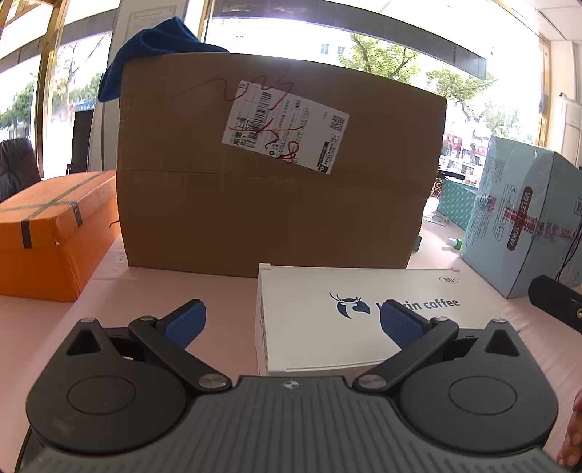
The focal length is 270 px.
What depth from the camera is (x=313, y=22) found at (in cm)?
270.3

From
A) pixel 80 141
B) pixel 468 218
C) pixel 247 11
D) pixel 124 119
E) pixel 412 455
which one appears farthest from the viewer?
pixel 247 11

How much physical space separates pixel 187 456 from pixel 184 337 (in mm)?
85

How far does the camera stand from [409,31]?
106.95 inches

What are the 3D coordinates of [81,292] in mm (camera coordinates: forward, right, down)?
(277, -278, 73)

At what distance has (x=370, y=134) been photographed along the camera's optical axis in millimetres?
301

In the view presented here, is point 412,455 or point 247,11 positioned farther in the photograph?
point 247,11

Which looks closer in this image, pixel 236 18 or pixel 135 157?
pixel 135 157

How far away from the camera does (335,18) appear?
8.760ft

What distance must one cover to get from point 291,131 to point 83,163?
89.18 inches

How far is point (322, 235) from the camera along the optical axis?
1.149ft

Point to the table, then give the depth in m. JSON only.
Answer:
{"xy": [226, 291], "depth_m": 0.344}

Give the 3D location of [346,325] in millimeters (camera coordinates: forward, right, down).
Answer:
(154, 33, 52)

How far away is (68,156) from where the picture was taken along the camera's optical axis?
204.6 centimetres

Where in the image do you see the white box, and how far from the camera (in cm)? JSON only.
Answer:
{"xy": [349, 320], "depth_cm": 15.9}

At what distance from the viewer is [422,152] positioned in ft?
1.028

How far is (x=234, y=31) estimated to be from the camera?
9.049ft

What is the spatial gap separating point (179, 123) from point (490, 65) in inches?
189.38

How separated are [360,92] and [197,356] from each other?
33.7 centimetres
